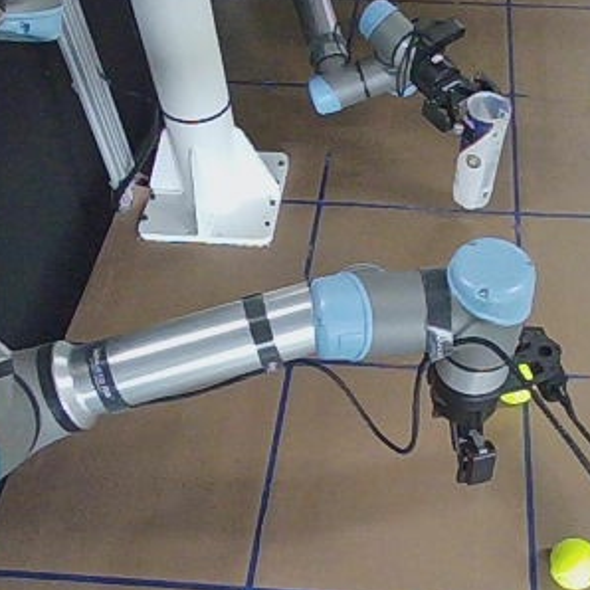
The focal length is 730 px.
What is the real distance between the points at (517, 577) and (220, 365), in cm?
54.2
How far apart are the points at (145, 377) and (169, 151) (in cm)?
81.0
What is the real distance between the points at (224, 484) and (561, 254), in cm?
76.3
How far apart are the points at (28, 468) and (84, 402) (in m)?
0.484
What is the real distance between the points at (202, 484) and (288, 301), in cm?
48.0
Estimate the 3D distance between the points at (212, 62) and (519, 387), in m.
0.831
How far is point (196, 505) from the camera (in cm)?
109.6
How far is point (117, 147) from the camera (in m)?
1.379
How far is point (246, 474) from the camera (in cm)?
112.5
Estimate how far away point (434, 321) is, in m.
0.617
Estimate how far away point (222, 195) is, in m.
1.416
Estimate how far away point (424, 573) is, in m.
1.035
